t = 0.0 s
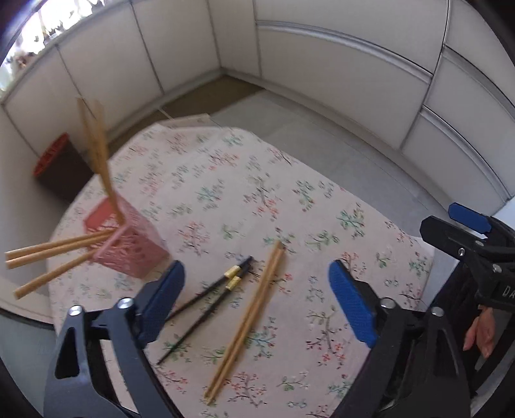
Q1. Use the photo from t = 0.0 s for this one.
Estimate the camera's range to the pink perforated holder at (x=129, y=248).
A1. 197 mm

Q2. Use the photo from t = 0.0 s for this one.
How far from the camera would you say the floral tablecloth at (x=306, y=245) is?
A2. 254 mm

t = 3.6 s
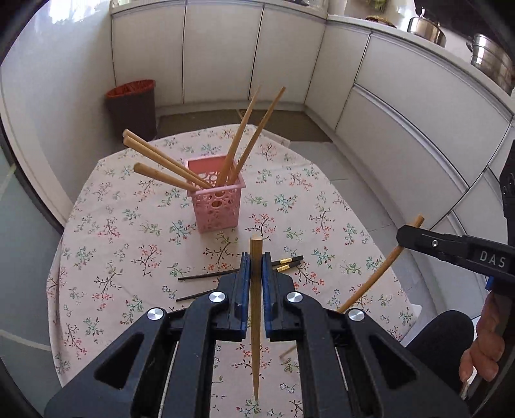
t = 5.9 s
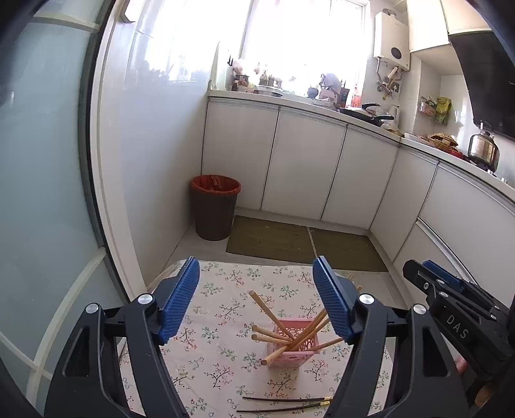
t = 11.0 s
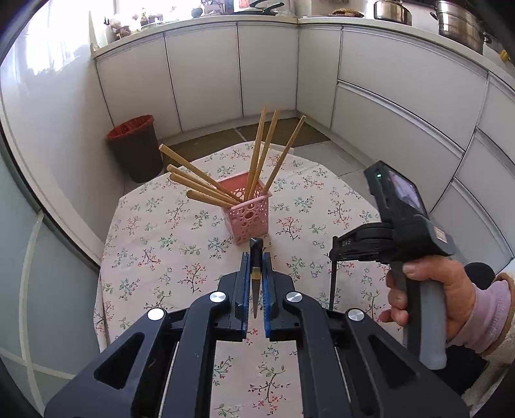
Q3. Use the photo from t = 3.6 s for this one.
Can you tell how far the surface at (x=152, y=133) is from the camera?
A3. 869 mm

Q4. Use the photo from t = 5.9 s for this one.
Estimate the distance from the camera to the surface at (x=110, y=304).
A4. 291 mm

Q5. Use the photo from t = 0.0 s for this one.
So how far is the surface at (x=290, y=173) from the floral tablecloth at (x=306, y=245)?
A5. 120 mm

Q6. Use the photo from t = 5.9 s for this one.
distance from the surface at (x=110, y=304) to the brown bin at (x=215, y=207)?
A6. 707 mm

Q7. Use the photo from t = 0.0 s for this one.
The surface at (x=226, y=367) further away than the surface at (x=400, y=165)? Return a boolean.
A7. False

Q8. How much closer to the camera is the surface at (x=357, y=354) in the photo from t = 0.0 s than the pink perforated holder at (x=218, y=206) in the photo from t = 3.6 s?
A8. 109 mm

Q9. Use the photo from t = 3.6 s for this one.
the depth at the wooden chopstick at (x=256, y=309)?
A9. 129 mm

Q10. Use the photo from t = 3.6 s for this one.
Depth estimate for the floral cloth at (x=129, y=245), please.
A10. 281 mm

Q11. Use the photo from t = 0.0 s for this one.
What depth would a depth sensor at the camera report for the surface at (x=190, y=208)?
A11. 297 mm

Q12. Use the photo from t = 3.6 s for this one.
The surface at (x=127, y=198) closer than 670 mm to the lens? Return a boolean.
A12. True

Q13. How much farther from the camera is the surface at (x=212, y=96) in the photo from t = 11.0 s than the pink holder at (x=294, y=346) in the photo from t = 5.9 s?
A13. 713 mm

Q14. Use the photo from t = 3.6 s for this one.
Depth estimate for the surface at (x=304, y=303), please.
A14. 74 mm

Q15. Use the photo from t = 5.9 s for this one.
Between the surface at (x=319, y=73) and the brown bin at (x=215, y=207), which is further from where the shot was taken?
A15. The surface at (x=319, y=73)

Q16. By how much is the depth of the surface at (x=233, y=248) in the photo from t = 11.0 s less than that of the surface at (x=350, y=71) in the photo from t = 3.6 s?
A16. 389 mm

